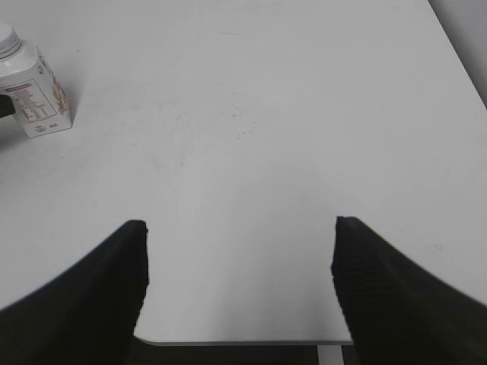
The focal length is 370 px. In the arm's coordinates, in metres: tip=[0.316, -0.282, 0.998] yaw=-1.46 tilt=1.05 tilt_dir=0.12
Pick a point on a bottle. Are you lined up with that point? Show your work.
Bottle: pixel (33, 91)
Where the gripper would land if lowered straight down: (244, 363)
Offset right in the picture ≈ -0.215 m
Offset up in the picture ≈ 0.249 m
Picture right, in the arm's axes = (cos(yaw), sin(yaw)) = (cos(-1.46), sin(-1.46)) = (0.111, -0.994)
Picture up, in the arm's axes = (-sin(yaw), cos(yaw)) = (0.994, 0.111)
Move = offset right · picture right + offset up · picture up = -0.215 · (0.111, -0.994) + 0.249 · (0.994, 0.111) = (0.224, 0.241) m
Target = tip + move = (0.316, -0.282) + (0.224, 0.241) = (0.540, -0.041) m
Distance to move = √(0.224² + 0.241²) = 0.329 m
Lined up (within 0.02 m)? 0.329 ≥ 0.02, so no
